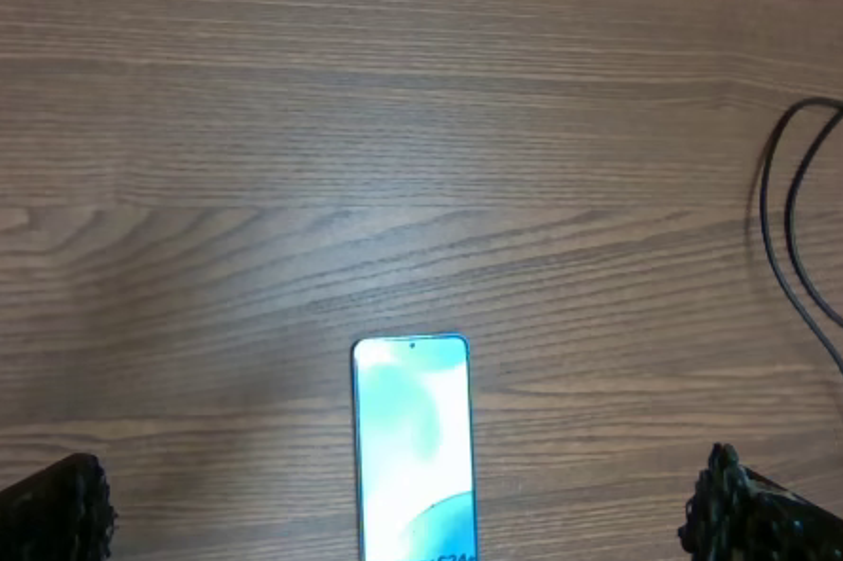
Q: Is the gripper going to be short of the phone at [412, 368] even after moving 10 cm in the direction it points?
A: Yes
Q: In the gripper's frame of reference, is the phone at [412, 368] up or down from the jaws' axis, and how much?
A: Down 15.5 cm
